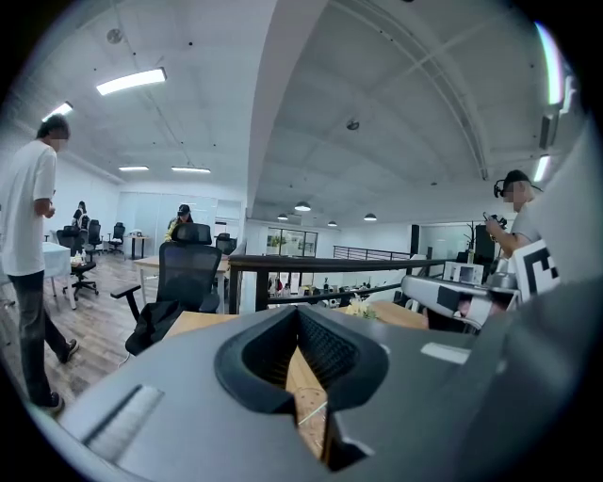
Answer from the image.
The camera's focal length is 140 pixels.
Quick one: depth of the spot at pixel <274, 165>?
4.40m

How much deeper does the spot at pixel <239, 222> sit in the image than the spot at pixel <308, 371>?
4.70m

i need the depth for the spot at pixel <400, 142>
2.60m

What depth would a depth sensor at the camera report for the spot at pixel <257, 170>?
2.12m

